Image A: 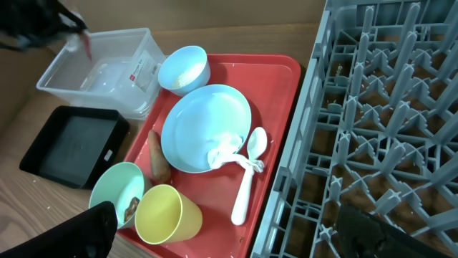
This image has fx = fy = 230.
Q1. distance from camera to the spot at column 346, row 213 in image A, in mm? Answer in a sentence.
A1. The spot at column 346, row 213 in image A has a depth from the camera of 89 millimeters.

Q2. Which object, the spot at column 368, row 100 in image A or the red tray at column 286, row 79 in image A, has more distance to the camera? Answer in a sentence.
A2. Between the spot at column 368, row 100 in image A and the red tray at column 286, row 79 in image A, the one lying at greater depth is the red tray at column 286, row 79 in image A.

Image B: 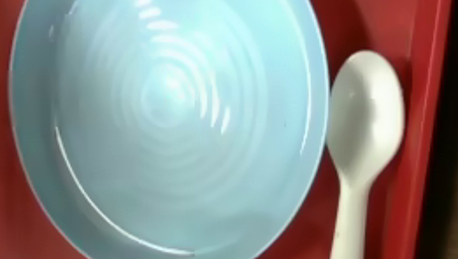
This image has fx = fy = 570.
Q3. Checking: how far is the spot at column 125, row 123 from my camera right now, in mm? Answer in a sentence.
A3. The distance between the lens and the spot at column 125, row 123 is 306 millimeters.

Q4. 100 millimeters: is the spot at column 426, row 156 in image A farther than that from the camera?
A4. yes

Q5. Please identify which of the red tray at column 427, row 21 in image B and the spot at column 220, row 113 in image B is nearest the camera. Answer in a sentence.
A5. Comparing the red tray at column 427, row 21 in image B and the spot at column 220, row 113 in image B, the smaller distance from the camera belongs to the red tray at column 427, row 21 in image B.

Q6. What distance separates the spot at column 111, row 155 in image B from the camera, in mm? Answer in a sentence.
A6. The range from the camera to the spot at column 111, row 155 in image B is 312 millimeters.

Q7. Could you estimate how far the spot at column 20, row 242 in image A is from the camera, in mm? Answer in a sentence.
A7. The spot at column 20, row 242 in image A has a depth from the camera of 501 millimeters.

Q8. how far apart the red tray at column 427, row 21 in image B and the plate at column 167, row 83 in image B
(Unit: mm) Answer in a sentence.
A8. The distance of the red tray at column 427, row 21 in image B from the plate at column 167, row 83 in image B is about 130 millimeters.

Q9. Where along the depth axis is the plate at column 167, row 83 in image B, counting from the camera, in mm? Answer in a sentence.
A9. The plate at column 167, row 83 in image B sits 292 millimeters from the camera.

